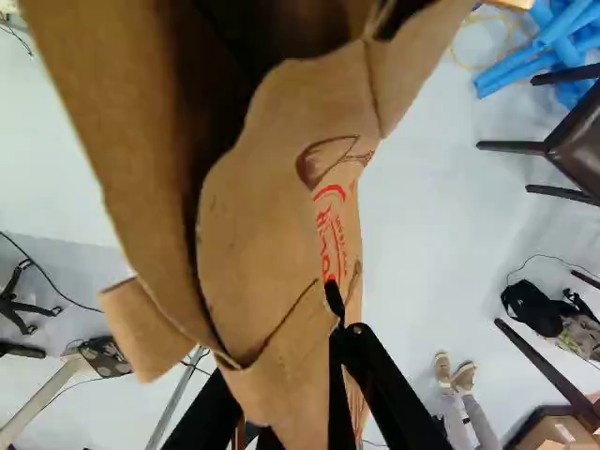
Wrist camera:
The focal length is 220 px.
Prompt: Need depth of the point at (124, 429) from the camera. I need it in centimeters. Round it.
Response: 203 centimeters

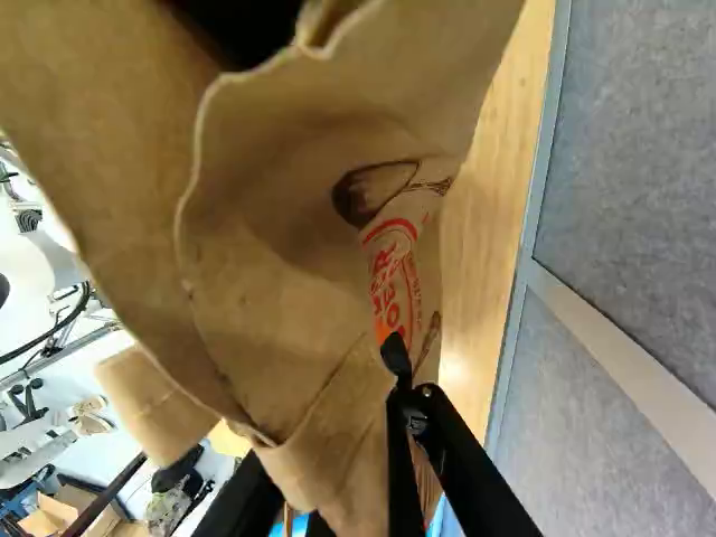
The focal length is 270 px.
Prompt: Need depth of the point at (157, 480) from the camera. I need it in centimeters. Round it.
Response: 162 centimeters

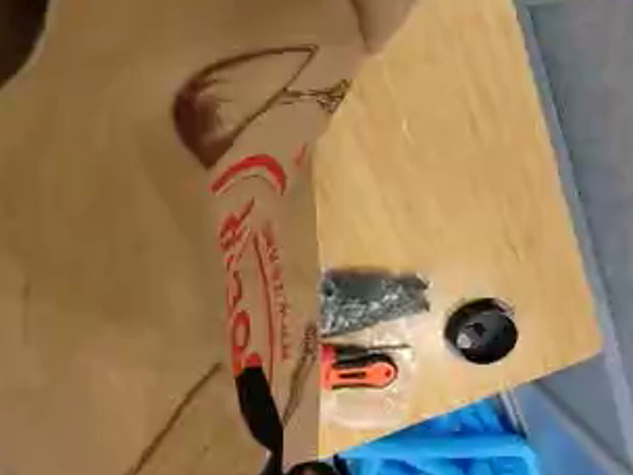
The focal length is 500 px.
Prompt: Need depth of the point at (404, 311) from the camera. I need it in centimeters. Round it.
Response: 68 centimeters

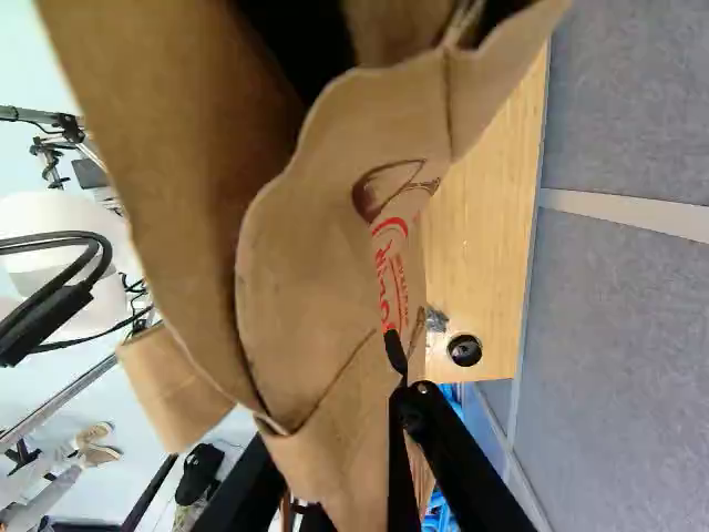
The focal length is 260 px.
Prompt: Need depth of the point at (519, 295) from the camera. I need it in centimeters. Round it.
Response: 63 centimeters

